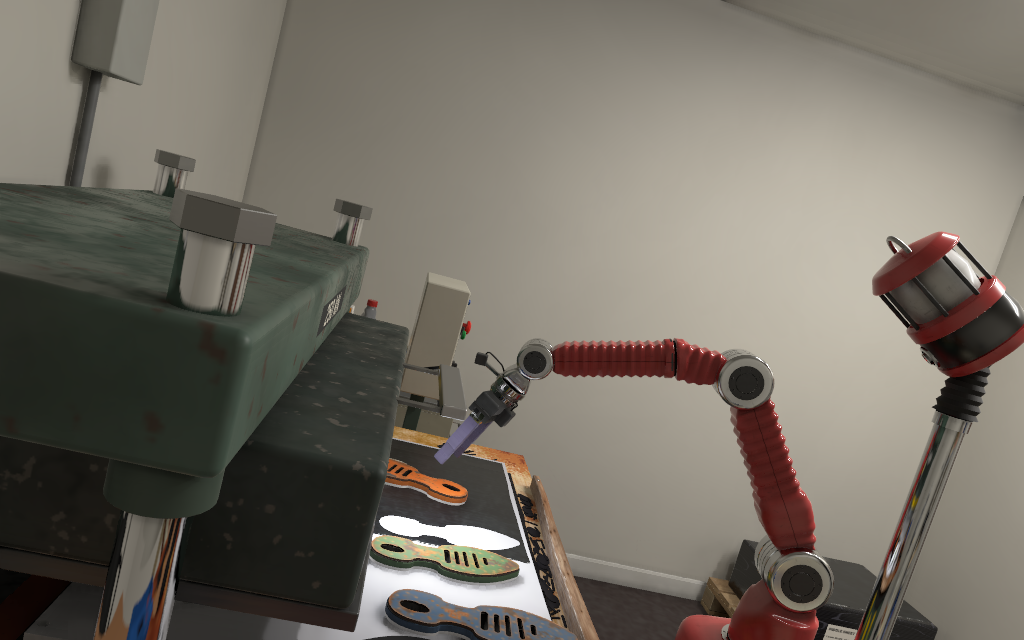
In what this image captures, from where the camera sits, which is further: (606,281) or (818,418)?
(818,418)

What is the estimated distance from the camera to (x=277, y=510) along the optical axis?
76.3cm

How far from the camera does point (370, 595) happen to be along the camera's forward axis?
102.1 cm

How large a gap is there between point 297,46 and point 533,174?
1099 mm

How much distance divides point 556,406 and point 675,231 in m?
0.96

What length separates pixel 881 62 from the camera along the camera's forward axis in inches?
123.44

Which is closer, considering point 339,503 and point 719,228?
point 339,503

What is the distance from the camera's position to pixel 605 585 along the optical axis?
10.978 ft

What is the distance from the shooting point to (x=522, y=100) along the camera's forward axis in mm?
2981

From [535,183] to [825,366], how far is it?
165.2cm

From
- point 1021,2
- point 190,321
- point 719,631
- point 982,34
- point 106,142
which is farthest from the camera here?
point 982,34

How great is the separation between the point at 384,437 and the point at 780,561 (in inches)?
34.36

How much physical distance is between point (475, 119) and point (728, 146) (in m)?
1.14

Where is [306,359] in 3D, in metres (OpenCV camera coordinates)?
(-0.299, 0.057, 1.013)

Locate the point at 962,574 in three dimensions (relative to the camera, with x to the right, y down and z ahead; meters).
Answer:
(2.019, 1.141, 3.123)

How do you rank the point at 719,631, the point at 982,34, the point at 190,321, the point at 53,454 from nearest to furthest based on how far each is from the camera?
the point at 190,321, the point at 53,454, the point at 719,631, the point at 982,34

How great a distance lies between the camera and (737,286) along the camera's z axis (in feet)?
10.59

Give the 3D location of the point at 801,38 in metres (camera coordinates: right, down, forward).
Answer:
(1.278, -1.243, 3.076)

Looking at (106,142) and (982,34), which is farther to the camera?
(982,34)

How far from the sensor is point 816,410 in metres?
3.38

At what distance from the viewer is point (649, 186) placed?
3.10 metres

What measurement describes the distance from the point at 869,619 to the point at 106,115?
6.185ft

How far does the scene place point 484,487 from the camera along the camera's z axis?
1.55m
